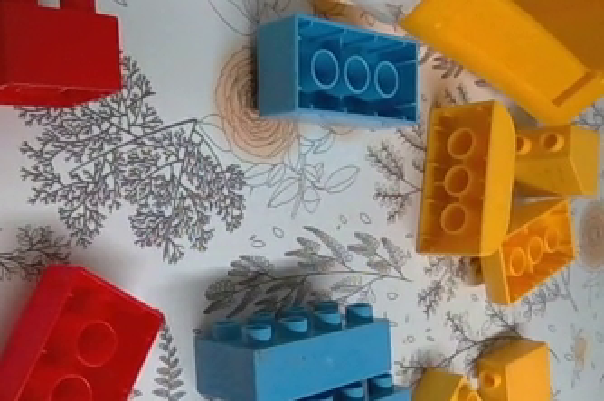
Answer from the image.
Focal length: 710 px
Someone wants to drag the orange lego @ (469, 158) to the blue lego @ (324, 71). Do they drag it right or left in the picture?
left
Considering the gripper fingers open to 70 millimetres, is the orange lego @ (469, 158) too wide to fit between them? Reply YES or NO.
NO
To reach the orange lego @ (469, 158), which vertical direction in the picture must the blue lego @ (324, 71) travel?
down
